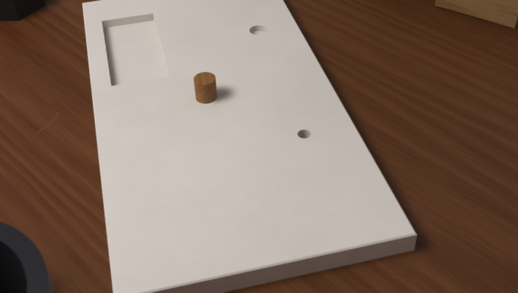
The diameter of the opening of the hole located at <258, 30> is 0.008 m.
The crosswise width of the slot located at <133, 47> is 0.025 m.
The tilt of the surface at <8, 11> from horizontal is 90 degrees.
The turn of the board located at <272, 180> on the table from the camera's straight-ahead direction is 13 degrees.
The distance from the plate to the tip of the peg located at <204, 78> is 0.009 m.
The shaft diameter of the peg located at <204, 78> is 0.009 m.
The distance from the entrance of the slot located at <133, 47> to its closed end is 0.004 m.
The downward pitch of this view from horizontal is 41 degrees.
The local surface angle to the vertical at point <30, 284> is 90 degrees.
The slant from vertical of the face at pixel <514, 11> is 0 degrees.
